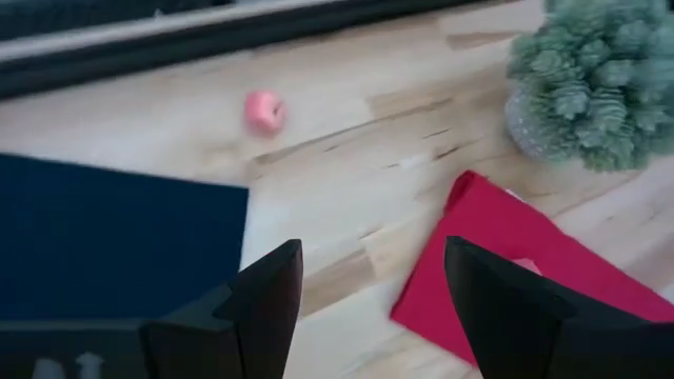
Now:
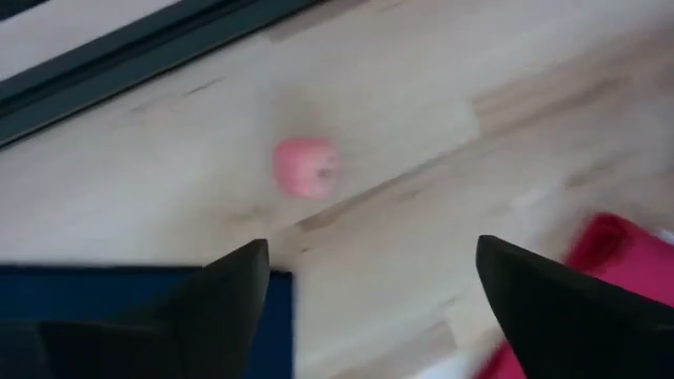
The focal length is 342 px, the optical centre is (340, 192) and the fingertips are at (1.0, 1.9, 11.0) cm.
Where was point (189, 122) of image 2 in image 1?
[194, 89]
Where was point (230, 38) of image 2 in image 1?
[226, 47]
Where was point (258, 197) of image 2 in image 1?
[231, 138]
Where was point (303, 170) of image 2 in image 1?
[264, 102]
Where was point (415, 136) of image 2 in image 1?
[333, 114]
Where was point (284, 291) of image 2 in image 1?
[242, 200]
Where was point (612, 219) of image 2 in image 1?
[467, 172]
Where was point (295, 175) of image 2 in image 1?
[257, 108]
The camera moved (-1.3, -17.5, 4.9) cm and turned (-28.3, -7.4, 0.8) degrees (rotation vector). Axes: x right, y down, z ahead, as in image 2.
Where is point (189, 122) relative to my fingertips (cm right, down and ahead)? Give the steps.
In image 1: (194, 89)
Lens distortion: small
Without the rotation = (194, 89) rotated by (28.3, 7.4, -0.8) degrees = (202, -133)
Disparity in y = -133 - 122 = -255 px
Pixels from centre = -133 - 192 = -325 px
Depth = (focal length * move down - pixels from centre * move ahead) / disparity = (342 * (-17.5) - (-325) * 4.9) / (-255) = (-5985 - (-1592.5)) / (-255) = -4392.5 / (-255) = 17.2 cm
Right of the camera = (x - centre x) * depth / focal length = (189 - 340) * 17.2 / 342 = -7.6 cm
Down from the camera = (y - centre y) * depth / focal length = (122 - 192) * 17.2 / 342 = -3.5 cm
Offset = (right, down, depth) - fingertips = (-7.6, -3.5, 17.2) - (1.0, 1.9, 11.0) = (-8.6, -5.4, 6.2) cm
Between the fingers? no
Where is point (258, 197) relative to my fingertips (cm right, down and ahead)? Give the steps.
In image 1: (231, 138)
Lens distortion: small
Without the rotation = (231, 138) rotated by (28.3, 7.4, -0.8) degrees = (257, -60)
Disparity in y = -60 - 197 = -257 px
Pixels from centre = -60 - 192 = -252 px
Depth = (focal length * move down - pixels from centre * move ahead) / disparity = (342 * (-17.5) - (-252) * 4.9) / (-257) = (-5985 - (-1234.8)) / (-257) = -4750.2 / (-257) = 18.5 cm
Right of the camera = (x - centre x) * depth / focal length = (258 - 340) * 18.5 / 342 = -4.4 cm
Down from the camera = (y - centre y) * depth / focal length = (197 - 192) * 18.5 / 342 = 0.3 cm
Offset = (right, down, depth) - fingertips = (-4.4, 0.3, 18.5) - (1.0, 1.9, 11.0) = (-5.4, -1.6, 7.5) cm
Between the fingers? no
